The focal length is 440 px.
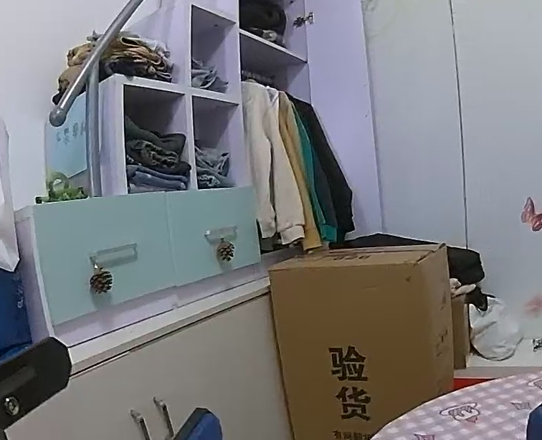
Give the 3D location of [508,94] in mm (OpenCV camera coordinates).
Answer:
(861, -511, 1459)

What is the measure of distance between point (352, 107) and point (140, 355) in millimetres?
1272

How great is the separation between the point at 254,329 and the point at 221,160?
0.53m

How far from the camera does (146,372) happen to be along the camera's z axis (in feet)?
2.78

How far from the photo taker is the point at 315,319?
114.4 cm

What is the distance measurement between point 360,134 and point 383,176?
7.65 inches

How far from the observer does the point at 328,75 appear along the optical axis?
68.97 inches

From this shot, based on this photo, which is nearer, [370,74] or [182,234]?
[182,234]

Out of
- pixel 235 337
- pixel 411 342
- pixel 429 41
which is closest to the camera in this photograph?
pixel 411 342

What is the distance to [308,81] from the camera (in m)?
1.79

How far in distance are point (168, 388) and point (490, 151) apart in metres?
1.36

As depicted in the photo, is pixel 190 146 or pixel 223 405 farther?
pixel 190 146

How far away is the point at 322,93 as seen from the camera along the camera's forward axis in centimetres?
176.3

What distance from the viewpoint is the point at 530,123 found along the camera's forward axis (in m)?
1.42

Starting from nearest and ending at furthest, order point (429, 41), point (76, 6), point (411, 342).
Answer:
point (411, 342)
point (76, 6)
point (429, 41)

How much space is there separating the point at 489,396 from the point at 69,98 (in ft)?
3.23

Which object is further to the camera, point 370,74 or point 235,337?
point 370,74

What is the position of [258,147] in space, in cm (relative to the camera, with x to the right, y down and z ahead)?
(-4.3, -22.3, 136.9)

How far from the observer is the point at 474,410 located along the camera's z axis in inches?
18.34

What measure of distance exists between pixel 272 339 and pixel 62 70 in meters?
1.04

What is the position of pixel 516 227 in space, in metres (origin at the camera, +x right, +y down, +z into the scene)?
(0.905, 0.006, 1.470)

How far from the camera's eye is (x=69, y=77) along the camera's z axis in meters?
1.09

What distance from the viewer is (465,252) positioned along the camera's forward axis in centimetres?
146.7
